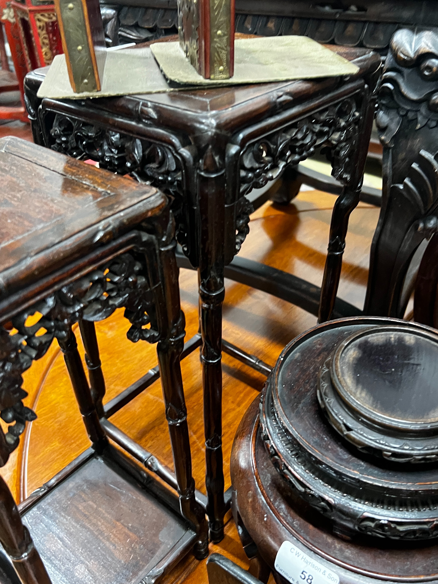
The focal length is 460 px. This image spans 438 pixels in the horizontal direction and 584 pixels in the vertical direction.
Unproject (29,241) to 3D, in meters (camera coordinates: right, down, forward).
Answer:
(-0.18, -0.05, 0.43)

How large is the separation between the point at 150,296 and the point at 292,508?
33 cm

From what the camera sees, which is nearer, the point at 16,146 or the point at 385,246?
the point at 16,146

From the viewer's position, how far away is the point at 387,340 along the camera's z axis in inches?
25.0

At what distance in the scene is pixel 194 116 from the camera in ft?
1.70

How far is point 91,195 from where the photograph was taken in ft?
1.66

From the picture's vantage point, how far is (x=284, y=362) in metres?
0.69

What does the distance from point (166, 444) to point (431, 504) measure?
2.29 ft

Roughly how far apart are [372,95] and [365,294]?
0.64 meters

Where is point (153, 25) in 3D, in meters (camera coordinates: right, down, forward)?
(-0.15, -0.62, 1.09)

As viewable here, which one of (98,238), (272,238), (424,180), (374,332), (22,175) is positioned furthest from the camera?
(272,238)

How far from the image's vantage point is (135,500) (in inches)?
36.7

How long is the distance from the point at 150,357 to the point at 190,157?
0.90 m

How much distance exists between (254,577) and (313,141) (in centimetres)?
58

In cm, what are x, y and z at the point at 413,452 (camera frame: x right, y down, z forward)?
(21, 18, 51)

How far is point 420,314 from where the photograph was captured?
1.12 metres

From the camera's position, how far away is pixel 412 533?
0.52 m

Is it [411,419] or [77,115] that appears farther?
[77,115]

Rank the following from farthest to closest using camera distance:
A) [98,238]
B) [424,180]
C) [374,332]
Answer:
[424,180] → [374,332] → [98,238]

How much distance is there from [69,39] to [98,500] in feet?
2.66

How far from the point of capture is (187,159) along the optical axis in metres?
0.53

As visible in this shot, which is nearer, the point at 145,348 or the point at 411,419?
the point at 411,419

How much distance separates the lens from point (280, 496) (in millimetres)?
612
